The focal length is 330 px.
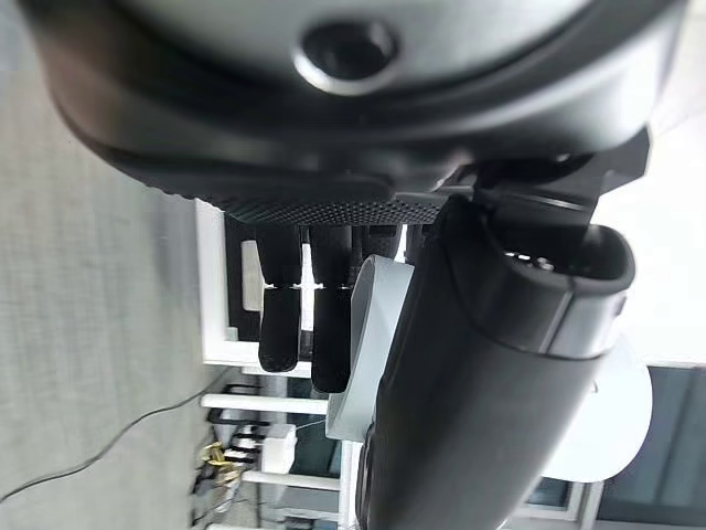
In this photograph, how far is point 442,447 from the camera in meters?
0.078

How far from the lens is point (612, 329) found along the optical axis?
0.063 m

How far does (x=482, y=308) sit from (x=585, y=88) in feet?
0.119

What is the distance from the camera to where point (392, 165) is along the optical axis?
0.056m

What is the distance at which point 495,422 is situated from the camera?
0.070 meters

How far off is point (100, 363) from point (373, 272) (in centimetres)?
115.6

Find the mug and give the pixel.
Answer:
(370, 332)

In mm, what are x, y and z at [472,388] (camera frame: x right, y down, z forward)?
(21, 22, 68)

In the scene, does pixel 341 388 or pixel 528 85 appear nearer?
pixel 528 85

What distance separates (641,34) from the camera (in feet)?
0.131

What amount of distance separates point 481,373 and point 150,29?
0.076 metres

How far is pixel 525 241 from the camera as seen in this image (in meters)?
0.062

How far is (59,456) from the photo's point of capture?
0.852 m

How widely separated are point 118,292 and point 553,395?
122.7 cm

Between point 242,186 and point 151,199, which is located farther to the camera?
point 151,199

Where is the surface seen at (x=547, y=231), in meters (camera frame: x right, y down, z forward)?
(0.033, -0.009, 0.060)

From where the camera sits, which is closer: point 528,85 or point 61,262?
point 528,85

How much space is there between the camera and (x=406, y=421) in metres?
0.083
